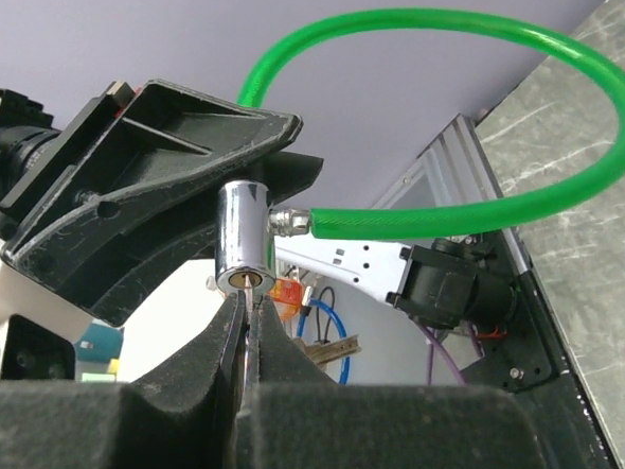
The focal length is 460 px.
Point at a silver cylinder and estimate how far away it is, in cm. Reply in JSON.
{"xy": [244, 250], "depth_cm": 15.7}
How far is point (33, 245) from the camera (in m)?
0.177
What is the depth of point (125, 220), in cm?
18.6
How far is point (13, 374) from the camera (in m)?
0.193
